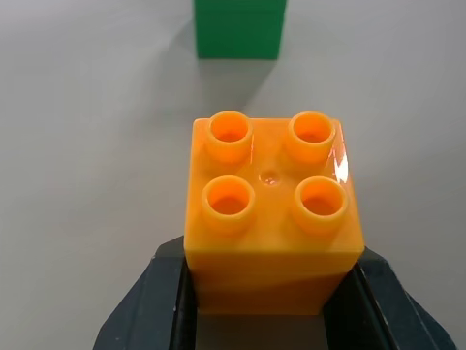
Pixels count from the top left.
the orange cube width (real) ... 1.3 inches
